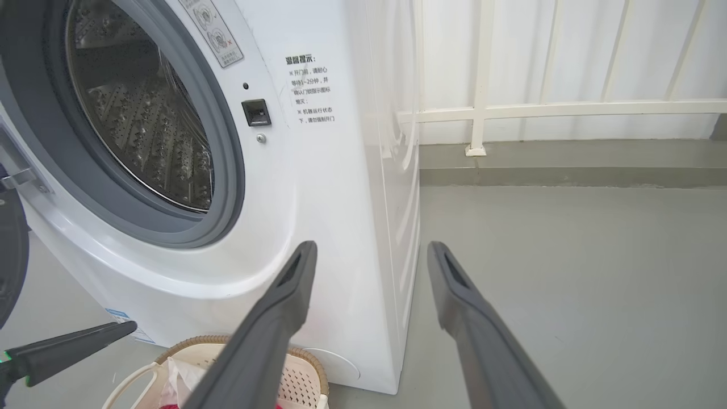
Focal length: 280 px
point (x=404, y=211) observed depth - 40.1 cm
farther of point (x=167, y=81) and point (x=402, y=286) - Point (x=167, y=81)
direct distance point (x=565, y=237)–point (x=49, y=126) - 100.6 cm
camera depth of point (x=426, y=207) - 89.1 cm
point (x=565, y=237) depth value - 69.2 cm
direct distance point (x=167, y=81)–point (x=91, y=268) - 39.3 cm
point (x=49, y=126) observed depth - 34.1 cm
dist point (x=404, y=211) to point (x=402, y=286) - 11.2 cm
